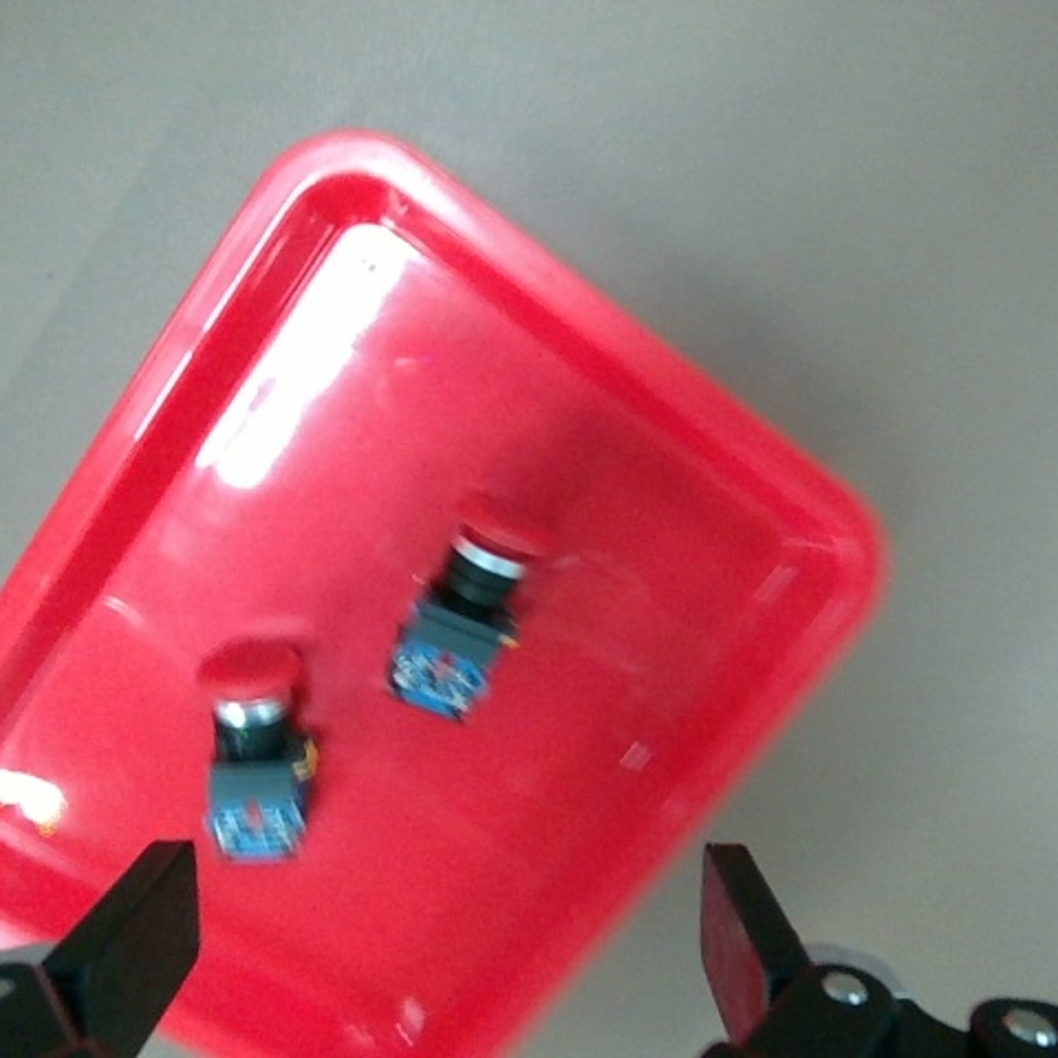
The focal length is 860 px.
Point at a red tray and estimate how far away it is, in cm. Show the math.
Position in the image: (677, 640)
Edges: (78, 466), (634, 899)
Span in the image = √((634 − 78)² + (899 − 466)²) = 705 px
Physical span ≈ 26.4 cm
Depth = focal length × physical span / span in the image = 860 × 26.4 / 705 = 32.2 cm
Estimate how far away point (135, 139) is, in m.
0.286
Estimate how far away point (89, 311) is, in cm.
29.8
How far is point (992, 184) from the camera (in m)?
0.309
